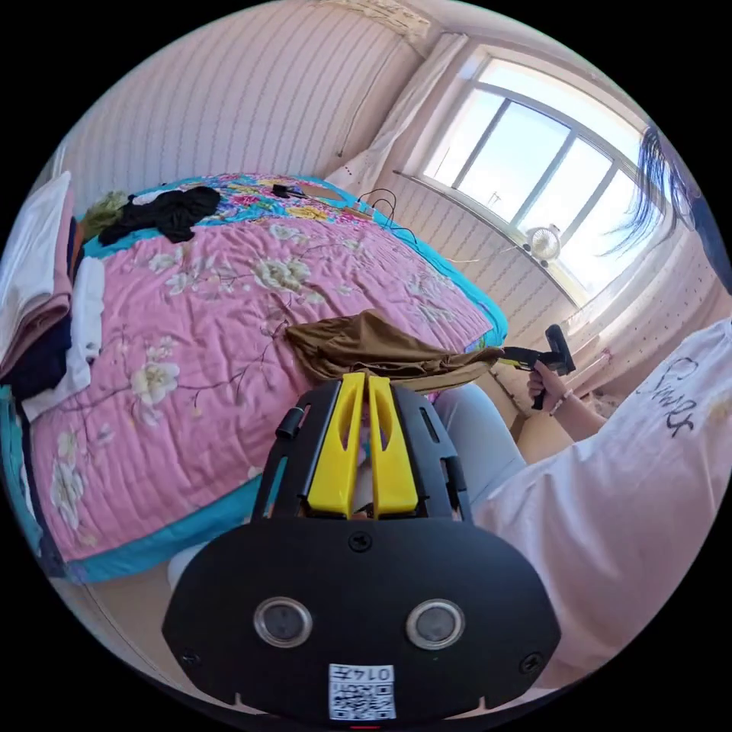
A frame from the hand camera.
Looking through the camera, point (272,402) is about 33 cm away.
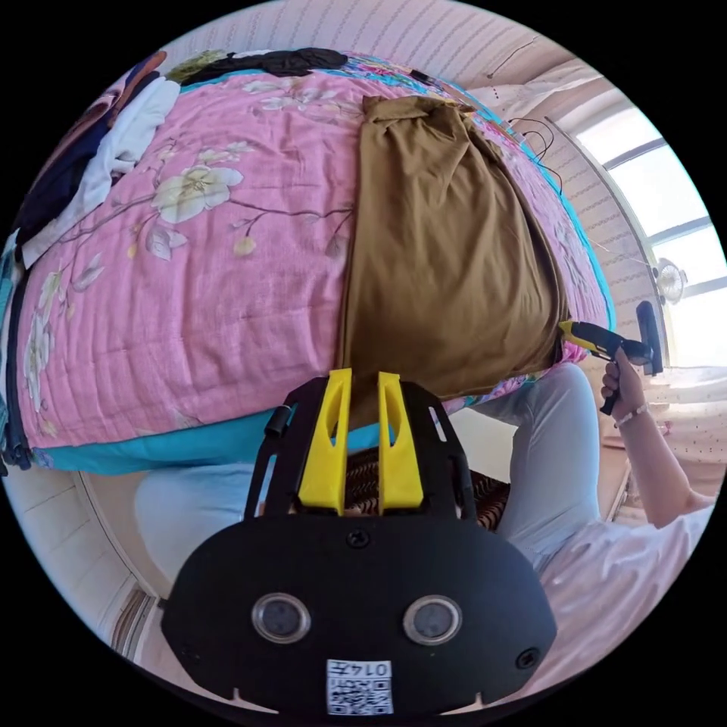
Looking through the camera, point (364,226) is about 16 cm away.
